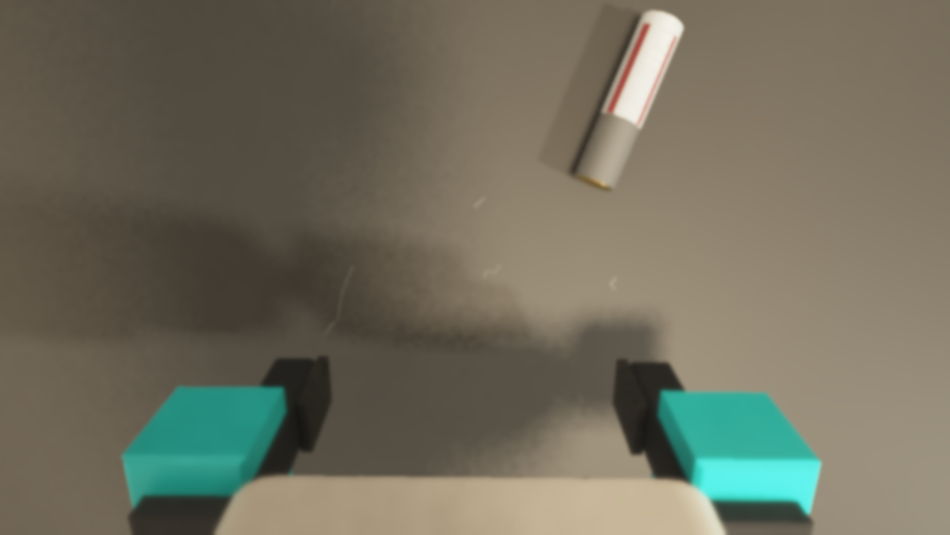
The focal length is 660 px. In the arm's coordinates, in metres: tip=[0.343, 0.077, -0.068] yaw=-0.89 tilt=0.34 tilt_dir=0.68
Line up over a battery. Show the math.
Battery: pixel (628, 100)
Spot straight below the gripper: (472, 362)
Offset right in the image: about 0.037 m
Offset up in the image: about 0.066 m
Image right, in the arm's axes = (cos(yaw), sin(yaw)) = (cos(-0.89), sin(-0.89)) = (0.629, -0.777)
Image up, in the arm's axes = (-sin(yaw), cos(yaw)) = (0.777, 0.629)
Move = offset right * image right + offset up * image up = 0.037 * (0.629, -0.777) + 0.066 * (0.777, 0.629) = (0.075, 0.013) m
Target = tip + move = (0.343, 0.077) + (0.075, 0.013) = (0.418, 0.090) m
Length of the move = sqrt(0.075^2 + 0.013^2) = 0.076 m
Already lined up (within 0.02 m)? 0.076 >= 0.02, so no
